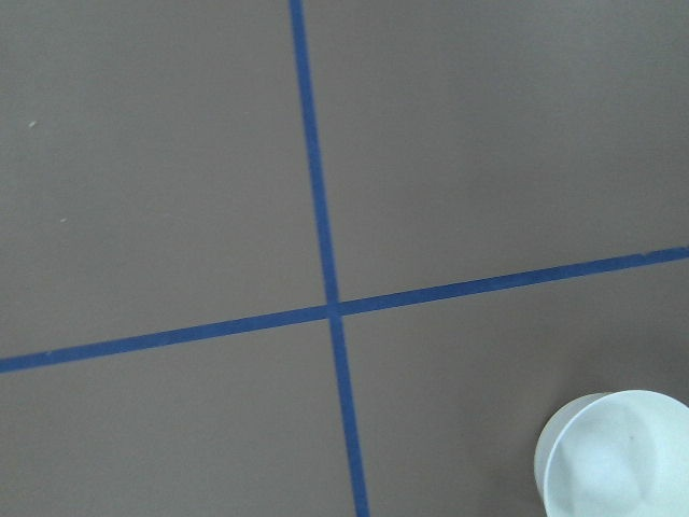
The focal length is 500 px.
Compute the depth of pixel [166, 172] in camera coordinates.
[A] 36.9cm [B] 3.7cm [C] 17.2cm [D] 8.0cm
[A]

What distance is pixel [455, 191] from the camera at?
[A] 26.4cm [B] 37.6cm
[B]

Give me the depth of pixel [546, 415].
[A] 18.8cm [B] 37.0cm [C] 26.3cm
[B]

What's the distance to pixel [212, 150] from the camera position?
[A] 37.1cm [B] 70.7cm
[A]

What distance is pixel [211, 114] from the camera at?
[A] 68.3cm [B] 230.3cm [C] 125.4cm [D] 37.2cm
[D]

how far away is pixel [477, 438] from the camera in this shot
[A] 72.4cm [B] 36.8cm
[B]

